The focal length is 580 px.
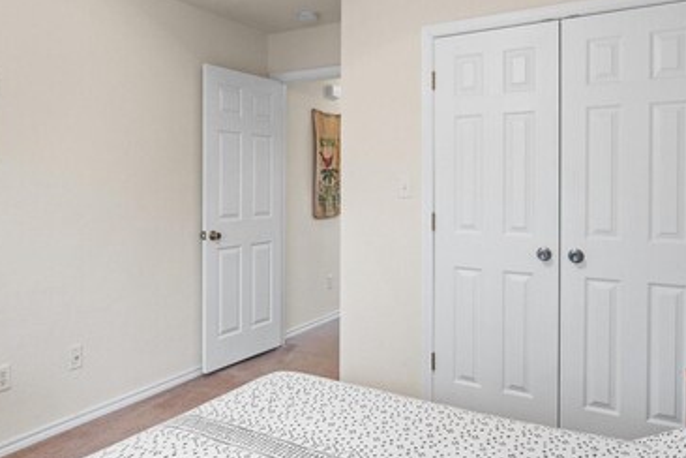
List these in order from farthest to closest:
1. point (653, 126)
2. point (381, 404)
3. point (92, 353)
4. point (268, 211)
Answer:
point (268, 211)
point (92, 353)
point (653, 126)
point (381, 404)

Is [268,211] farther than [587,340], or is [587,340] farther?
[268,211]

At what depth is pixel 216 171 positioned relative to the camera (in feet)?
12.6

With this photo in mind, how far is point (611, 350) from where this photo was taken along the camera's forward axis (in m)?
2.81

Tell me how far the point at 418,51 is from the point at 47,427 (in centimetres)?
274

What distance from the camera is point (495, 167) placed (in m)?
2.98

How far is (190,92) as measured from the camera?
12.0ft

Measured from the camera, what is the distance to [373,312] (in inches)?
131

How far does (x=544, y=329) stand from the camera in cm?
294

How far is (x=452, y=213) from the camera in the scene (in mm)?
3096

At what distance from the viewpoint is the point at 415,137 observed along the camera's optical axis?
315 centimetres

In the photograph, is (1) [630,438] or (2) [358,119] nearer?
(1) [630,438]

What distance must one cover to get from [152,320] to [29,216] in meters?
1.05

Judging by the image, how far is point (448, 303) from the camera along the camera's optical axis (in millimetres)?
3135

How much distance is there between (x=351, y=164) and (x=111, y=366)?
1775 millimetres

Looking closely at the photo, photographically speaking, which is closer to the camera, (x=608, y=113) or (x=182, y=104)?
(x=608, y=113)

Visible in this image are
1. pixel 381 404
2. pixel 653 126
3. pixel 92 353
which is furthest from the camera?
pixel 92 353

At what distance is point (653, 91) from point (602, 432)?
1536mm

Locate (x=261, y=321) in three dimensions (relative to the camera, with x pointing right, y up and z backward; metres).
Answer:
(-0.62, -0.68, -4.36)

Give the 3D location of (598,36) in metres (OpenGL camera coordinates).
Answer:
(1.16, 0.88, -2.73)

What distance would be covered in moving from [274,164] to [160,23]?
1.36 meters

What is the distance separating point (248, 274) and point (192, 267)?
1.68 feet

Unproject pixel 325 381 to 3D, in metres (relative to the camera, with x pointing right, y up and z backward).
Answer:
(-0.07, -0.55, -2.17)
